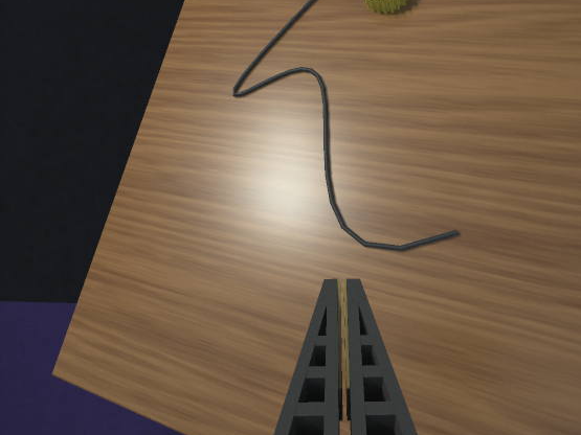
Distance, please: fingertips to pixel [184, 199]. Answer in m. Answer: 0.283 meters
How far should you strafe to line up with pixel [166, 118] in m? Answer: left 0.166 meters
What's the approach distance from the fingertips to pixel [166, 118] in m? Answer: 0.290 meters
